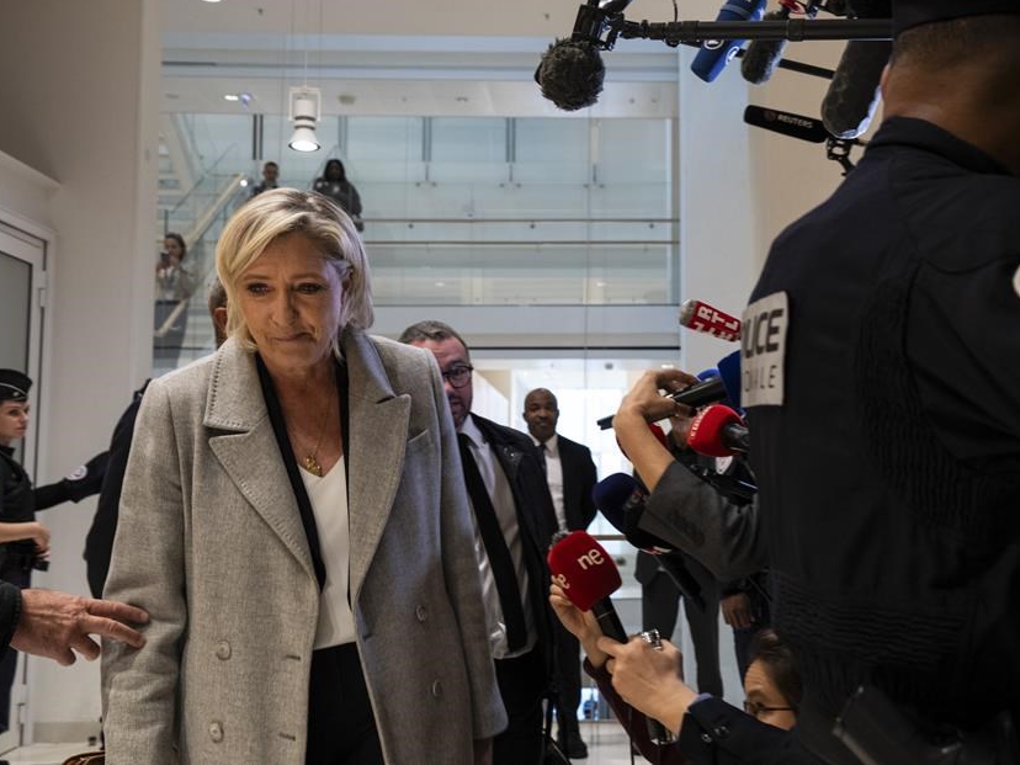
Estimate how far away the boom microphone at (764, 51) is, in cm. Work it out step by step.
Opposite edges: (787, 12), (747, 81)
Real size across the view ≈ 16.8 cm
Size in pixels = √((787 - 747)² + (81 - 12)²) = 80 px
Focal length ≈ 1320 px
Distance = focal length · real size / size in pixels = 1320 · 16.8 / 80 = 277.2 cm
